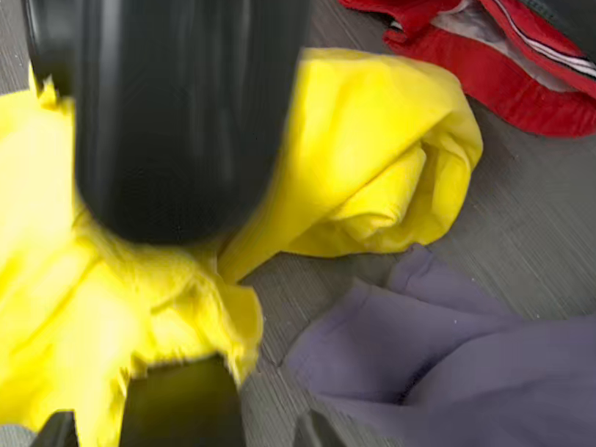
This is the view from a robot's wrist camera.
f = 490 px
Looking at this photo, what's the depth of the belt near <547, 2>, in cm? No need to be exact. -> 36 centimeters.
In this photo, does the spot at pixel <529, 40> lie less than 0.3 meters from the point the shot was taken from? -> No.
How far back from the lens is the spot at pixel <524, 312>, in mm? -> 431 millimeters.
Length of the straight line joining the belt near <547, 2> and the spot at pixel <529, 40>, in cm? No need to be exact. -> 3 centimeters.
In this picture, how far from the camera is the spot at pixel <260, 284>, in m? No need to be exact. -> 0.40 meters.
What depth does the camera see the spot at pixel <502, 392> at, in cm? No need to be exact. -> 36 centimeters.
